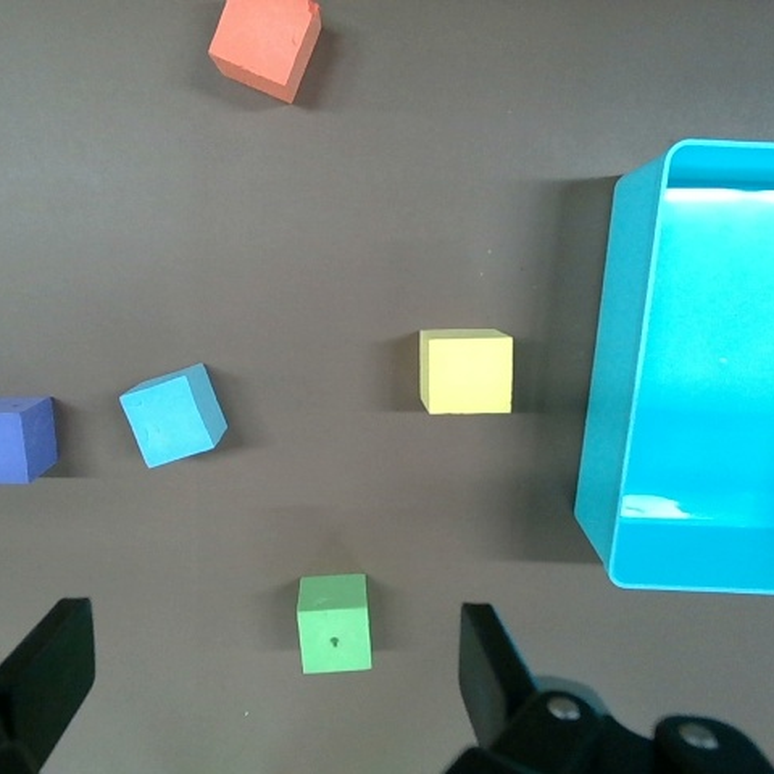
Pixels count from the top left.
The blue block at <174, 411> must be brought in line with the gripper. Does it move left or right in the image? right
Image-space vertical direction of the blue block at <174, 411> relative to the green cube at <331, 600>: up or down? up
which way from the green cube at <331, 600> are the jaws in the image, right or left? left
